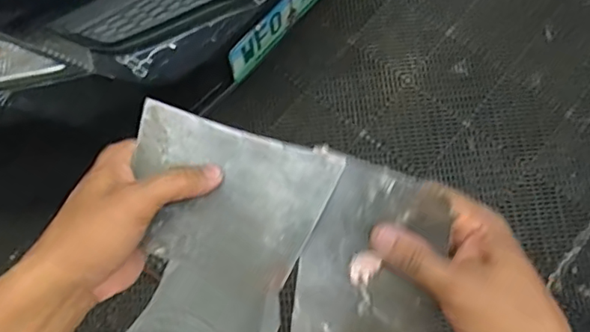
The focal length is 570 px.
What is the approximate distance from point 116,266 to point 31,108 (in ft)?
2.453

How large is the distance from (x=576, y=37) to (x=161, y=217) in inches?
62.86

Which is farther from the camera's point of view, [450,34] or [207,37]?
[450,34]

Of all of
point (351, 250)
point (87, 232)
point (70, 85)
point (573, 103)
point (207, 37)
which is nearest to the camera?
point (87, 232)

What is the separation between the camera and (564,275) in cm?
146.5

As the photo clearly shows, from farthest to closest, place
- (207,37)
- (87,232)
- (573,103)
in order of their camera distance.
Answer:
(573,103) > (207,37) > (87,232)

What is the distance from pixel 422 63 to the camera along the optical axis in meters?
1.616

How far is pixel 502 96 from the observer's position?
1.587 meters

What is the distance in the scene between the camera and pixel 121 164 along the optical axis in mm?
386

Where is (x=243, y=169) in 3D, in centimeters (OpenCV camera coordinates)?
(-3.6, 0.2, 39.9)

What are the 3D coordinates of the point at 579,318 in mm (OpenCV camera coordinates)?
(724, 390, 1443)

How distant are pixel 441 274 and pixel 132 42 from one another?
83.1 centimetres

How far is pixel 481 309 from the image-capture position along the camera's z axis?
1.136 ft

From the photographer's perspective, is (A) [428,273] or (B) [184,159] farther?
(B) [184,159]

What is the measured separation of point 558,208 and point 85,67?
3.981 feet

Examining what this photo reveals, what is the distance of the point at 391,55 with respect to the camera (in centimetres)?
161.6

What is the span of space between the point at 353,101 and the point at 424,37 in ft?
0.925

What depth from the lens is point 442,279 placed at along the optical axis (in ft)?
1.159

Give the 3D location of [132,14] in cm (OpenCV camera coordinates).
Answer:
(-28.6, -26.7, 99.6)

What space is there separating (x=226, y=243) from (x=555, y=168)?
136.3 cm

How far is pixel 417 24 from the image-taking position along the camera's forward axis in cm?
165.0

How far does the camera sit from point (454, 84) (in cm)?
159.9

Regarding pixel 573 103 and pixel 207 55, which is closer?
pixel 207 55
